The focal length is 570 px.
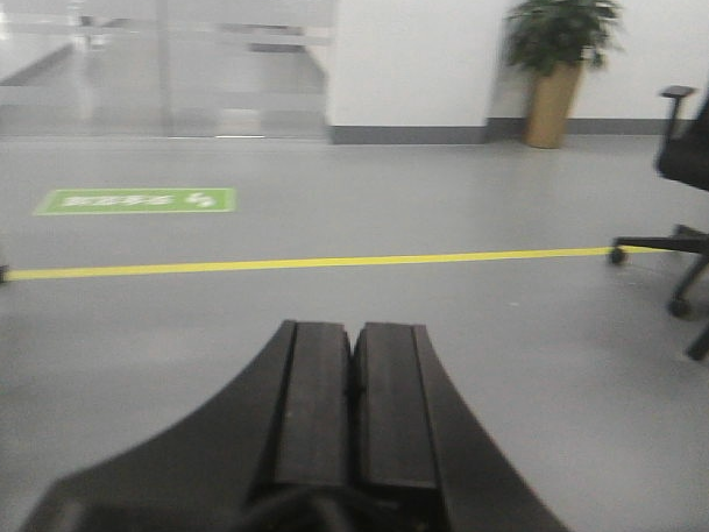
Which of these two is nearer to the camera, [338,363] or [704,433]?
[338,363]

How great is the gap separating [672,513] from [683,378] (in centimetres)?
50.8

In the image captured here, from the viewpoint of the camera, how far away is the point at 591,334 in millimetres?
1768

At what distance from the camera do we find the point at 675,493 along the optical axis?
124.8 centimetres

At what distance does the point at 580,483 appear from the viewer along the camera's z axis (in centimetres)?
125.5

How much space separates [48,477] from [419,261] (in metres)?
1.36

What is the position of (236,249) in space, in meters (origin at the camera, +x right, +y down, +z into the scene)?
(-0.438, -0.061, 2.131)

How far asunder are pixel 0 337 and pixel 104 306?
0.914 ft

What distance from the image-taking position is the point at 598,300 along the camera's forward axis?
194.6 cm

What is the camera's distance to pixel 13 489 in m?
1.15

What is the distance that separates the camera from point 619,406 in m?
1.48

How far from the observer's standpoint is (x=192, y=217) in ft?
7.82

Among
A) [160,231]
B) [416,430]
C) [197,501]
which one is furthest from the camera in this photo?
[160,231]

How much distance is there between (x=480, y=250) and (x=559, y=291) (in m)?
0.36

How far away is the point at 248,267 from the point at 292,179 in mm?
972

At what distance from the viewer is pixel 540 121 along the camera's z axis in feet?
11.97

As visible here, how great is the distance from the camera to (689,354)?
169.3cm

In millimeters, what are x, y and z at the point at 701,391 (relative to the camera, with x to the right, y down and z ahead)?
(906, 328, 1553)

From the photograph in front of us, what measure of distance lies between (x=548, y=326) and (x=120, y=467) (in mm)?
1827

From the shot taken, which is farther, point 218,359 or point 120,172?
point 120,172

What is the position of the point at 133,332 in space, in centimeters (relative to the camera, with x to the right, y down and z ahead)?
(-62.8, 18.8, 163.7)

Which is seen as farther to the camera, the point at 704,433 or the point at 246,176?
the point at 246,176

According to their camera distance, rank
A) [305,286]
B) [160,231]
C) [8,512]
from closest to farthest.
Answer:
[8,512], [305,286], [160,231]
